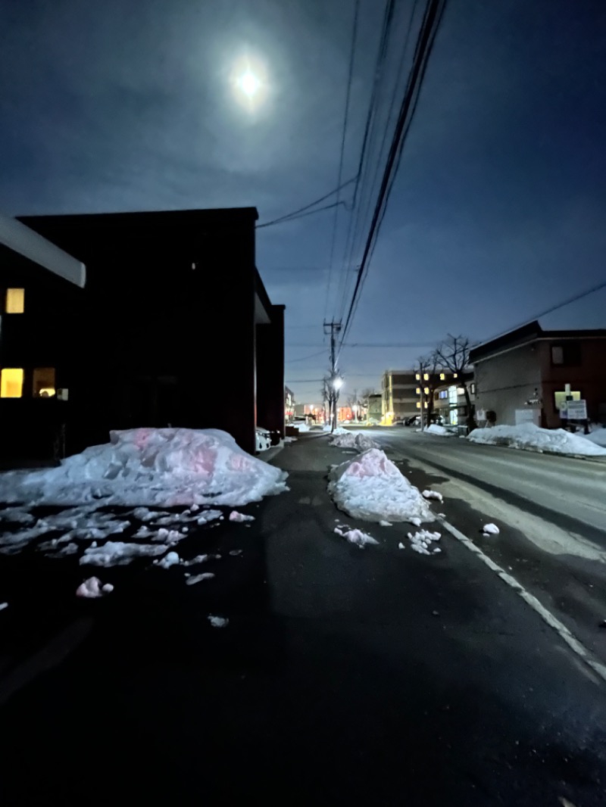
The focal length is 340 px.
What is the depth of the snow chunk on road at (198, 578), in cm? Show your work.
Edges: (185, 583), (213, 574)
Actual size ≈ 32.1 cm
Size in pixels = √((213 - 185)² + (583 - 574)²) = 29 px
Depth = focal length · actual size / size in pixels = 340 · 32.1 / 29 = 376.3 cm
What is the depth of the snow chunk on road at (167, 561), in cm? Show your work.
Edges: (156, 566), (177, 553)
Actual size ≈ 29.7 cm
Size in pixels = √((177 - 156)² + (566 - 553)²) = 25 px
Depth = focal length · actual size / size in pixels = 340 · 29.7 / 25 = 403.9 cm
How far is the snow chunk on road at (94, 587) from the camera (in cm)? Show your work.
Edges: (77, 587), (113, 590)
Actual size ≈ 35.7 cm
Size in pixels = √((113 - 77)² + (590 - 587)²) = 36 px
Depth = focal length · actual size / size in pixels = 340 · 35.7 / 36 = 337.2 cm
